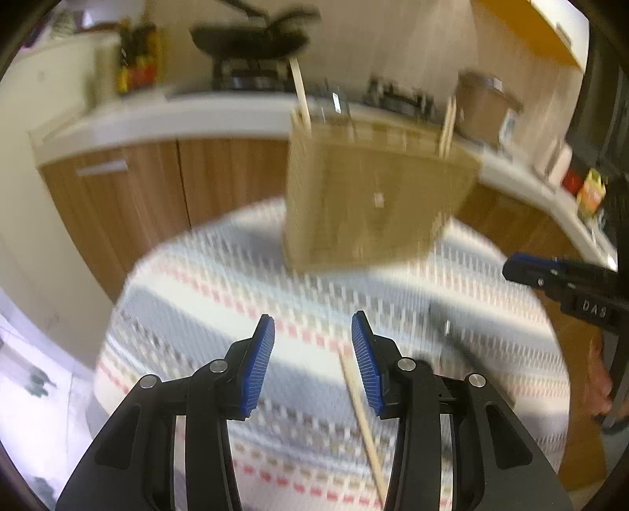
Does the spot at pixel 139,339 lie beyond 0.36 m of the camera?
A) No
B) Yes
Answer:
A) No
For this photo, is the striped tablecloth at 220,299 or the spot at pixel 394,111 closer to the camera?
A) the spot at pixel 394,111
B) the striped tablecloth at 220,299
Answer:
B) the striped tablecloth at 220,299
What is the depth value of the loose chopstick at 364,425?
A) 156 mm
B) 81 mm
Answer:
A) 156 mm
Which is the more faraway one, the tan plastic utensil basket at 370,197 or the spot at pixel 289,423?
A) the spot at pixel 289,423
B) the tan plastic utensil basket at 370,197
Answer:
B) the tan plastic utensil basket at 370,197
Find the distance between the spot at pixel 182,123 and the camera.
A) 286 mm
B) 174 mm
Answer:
A) 286 mm
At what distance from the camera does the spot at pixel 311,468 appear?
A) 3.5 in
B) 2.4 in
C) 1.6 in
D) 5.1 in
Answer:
D) 5.1 in
